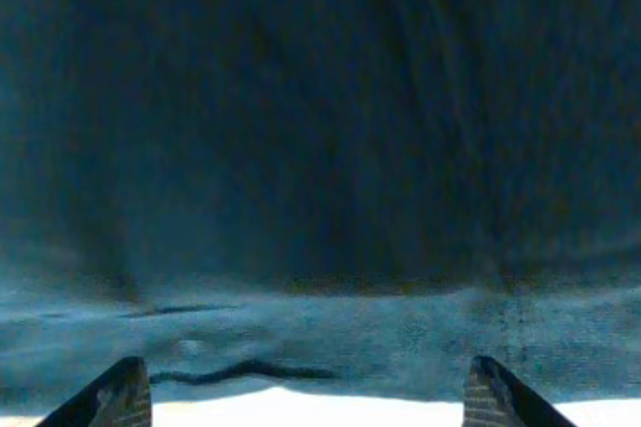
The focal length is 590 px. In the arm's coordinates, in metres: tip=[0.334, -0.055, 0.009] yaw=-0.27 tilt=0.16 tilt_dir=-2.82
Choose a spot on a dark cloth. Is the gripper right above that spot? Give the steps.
Dark cloth: pixel (301, 128)
Going straight down, the gripper lands at: (328, 271)
Offset right in the image ≈ -0.006 m
Offset up in the image ≈ 0.032 m
Image right, in the arm's axes = (cos(yaw), sin(yaw)) = (cos(-0.27), sin(-0.27)) = (0.964, -0.267)
Image up, in the arm's axes = (-sin(yaw), cos(yaw)) = (0.267, 0.964)
Move = offset right × image right + offset up × image up = -0.006 × (0.964, -0.267) + 0.032 × (0.267, 0.964) = (0.003, 0.032) m
Goal = tip + move = (0.334, -0.055) + (0.003, 0.032) = (0.337, -0.023) m
Length of the move = √(0.003² + 0.032²) = 0.032 m
Lined up (within 0.02 m)? 0.032 ≥ 0.02, so no
